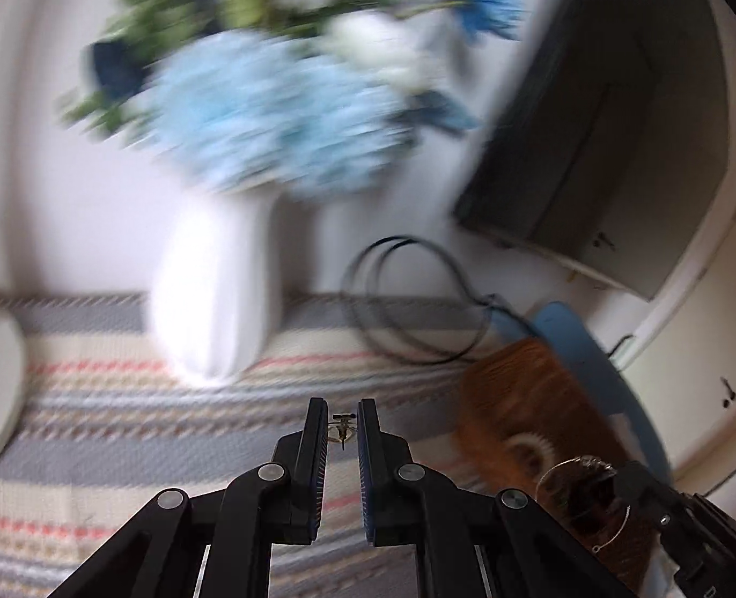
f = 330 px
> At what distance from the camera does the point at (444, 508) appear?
Its depth is about 6.1 cm.
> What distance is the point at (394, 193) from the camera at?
I'd say 32.3 cm.
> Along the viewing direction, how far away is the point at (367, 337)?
Close to 34.7 cm.
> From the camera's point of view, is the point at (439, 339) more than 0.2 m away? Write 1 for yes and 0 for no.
1
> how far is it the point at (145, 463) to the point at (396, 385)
approx 23.1 cm
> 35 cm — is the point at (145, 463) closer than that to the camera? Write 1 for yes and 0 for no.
1
